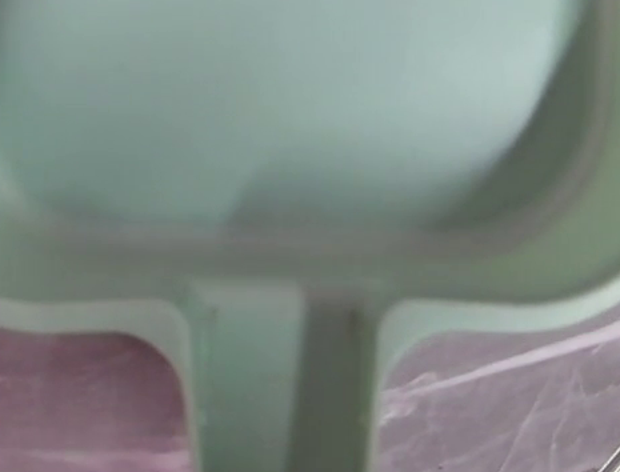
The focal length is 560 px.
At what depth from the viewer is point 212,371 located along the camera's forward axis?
67mm

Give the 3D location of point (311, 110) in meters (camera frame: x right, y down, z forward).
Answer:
(0.000, -0.022, 0.096)

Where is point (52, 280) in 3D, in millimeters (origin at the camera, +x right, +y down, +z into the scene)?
(-38, 6, 77)

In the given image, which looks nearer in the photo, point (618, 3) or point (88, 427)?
point (618, 3)

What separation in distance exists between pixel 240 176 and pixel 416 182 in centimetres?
3.1

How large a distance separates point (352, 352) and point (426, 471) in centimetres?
8.6

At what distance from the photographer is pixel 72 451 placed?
12.1 centimetres

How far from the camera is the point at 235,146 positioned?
96 mm

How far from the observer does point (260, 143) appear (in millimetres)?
96

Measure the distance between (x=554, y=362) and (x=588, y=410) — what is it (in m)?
0.025

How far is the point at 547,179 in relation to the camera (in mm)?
98

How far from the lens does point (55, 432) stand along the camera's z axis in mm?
118

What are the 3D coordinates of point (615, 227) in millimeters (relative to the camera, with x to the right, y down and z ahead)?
(49, -2, 80)

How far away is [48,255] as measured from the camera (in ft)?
0.293

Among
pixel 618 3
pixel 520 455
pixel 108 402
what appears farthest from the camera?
pixel 520 455

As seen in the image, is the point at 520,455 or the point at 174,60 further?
the point at 520,455

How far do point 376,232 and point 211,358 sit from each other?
0.141ft

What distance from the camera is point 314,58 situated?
9.4 cm

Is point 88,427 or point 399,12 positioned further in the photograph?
point 88,427

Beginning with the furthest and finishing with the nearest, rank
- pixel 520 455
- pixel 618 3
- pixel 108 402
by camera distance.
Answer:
1. pixel 520 455
2. pixel 108 402
3. pixel 618 3

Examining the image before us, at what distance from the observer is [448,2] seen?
0.093 m

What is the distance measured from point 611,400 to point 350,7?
0.409 ft

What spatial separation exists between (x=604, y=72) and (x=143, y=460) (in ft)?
0.438
